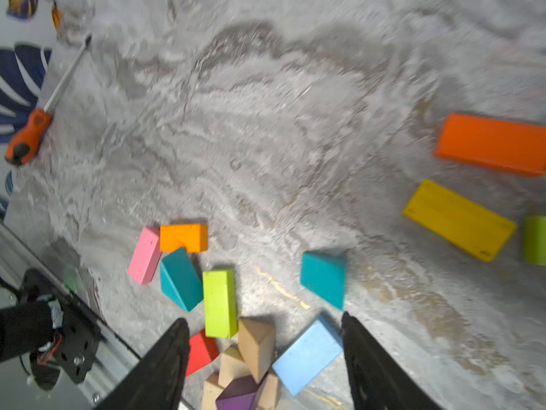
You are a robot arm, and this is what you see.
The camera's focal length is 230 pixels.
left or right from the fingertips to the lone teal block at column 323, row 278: Right.
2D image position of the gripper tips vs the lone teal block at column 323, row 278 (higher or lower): Lower.
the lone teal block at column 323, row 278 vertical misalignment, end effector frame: Down 5.0 centimetres.
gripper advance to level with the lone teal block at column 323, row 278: 7.9 centimetres.
